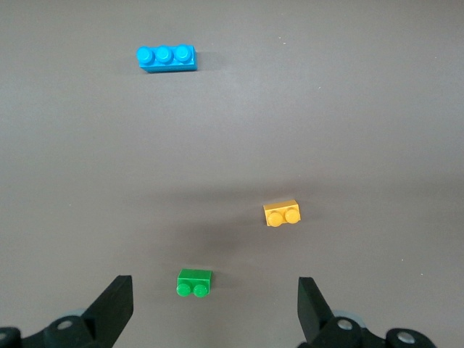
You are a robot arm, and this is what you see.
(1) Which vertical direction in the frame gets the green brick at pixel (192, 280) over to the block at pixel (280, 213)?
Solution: Up.
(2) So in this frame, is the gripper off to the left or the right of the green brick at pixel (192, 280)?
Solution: Right.
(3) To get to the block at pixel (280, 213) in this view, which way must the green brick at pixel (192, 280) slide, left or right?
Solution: Right.
